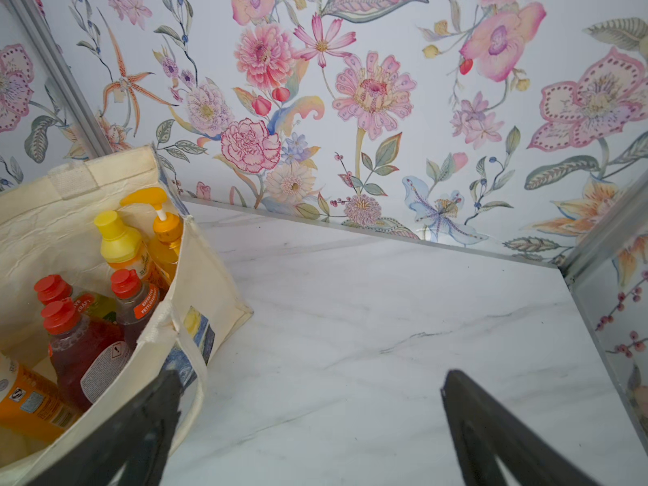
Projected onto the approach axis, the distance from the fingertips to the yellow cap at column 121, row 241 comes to 25.4 centimeters.
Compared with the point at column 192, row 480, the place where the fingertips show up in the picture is higher.
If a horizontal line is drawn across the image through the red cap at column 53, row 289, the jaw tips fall below it.
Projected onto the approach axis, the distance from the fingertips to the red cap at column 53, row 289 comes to 19.8 centimeters.
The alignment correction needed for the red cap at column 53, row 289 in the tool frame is 31.0 centimeters left and 11.4 centimeters down.
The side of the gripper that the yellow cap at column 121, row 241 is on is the left.
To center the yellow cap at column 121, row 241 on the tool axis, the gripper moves 25.5 centimeters left and 8.4 centimeters down.
